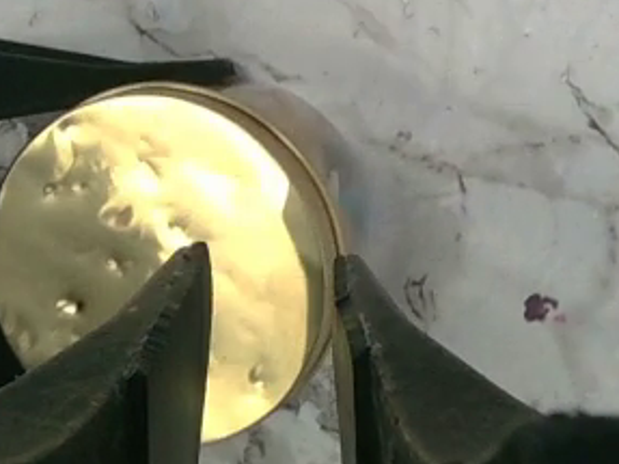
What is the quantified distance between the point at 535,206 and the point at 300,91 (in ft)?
0.24

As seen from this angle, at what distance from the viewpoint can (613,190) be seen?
22.7 cm

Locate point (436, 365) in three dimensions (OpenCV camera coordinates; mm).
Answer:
(14, 15, 95)

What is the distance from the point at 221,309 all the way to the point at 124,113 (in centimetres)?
4.8

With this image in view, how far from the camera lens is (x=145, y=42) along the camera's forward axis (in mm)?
248

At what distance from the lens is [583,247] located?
0.23m

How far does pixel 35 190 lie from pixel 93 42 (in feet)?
0.25

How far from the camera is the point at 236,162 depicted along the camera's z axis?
18.0cm

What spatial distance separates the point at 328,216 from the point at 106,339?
8.8cm

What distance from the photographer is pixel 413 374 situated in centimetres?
9.2

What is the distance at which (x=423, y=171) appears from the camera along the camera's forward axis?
238 millimetres

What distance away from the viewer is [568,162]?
8.99 inches

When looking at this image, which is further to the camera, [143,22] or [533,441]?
[143,22]

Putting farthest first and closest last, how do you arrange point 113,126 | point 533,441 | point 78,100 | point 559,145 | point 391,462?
1. point 559,145
2. point 78,100
3. point 113,126
4. point 391,462
5. point 533,441

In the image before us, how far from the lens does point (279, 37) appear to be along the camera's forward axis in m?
0.24

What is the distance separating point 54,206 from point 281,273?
0.178ft

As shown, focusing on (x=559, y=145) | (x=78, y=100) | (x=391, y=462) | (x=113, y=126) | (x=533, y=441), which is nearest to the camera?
(x=533, y=441)

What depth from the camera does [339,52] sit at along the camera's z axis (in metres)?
0.23

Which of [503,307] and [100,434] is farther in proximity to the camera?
[503,307]

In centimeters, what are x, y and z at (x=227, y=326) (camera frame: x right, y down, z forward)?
(-1.8, 2.0, 18.8)

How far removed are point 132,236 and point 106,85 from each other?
0.05 m

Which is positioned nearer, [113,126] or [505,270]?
[113,126]

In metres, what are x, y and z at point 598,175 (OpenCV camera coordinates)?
(0.078, -0.015, 0.227)
